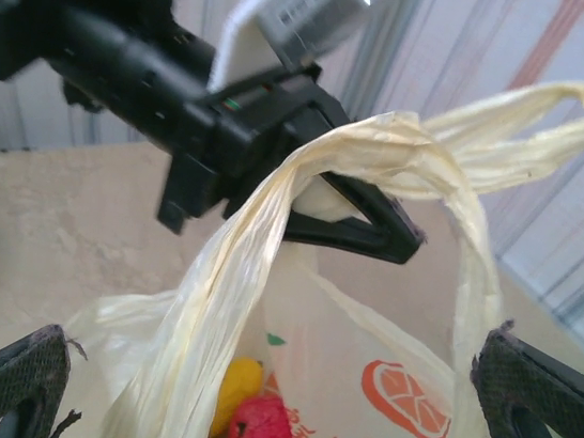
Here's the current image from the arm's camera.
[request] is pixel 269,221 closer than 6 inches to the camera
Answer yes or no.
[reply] Yes.
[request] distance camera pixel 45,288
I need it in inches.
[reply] 17.8
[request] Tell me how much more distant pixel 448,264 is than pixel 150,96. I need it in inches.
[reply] 18.5
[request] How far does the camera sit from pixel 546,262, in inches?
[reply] 26.0
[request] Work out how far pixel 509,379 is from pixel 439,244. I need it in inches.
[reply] 24.9
